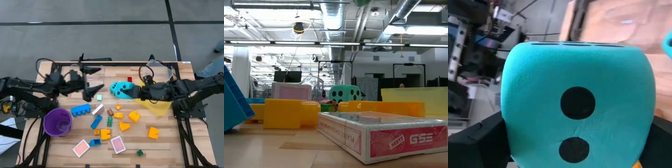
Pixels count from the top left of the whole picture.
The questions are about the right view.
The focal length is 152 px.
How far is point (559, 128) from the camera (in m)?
0.078
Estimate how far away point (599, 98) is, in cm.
7.3
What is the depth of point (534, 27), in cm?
365.5
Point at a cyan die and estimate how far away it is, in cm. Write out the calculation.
Location: (577, 102)
Endpoints: (501, 104), (654, 104)
Size in the image = 654 − 501 = 153 px
Physical size ≈ 7.6 cm
Distance = focal length × physical size / size in the image = 152 × 7.6 / 153 = 7.6 cm
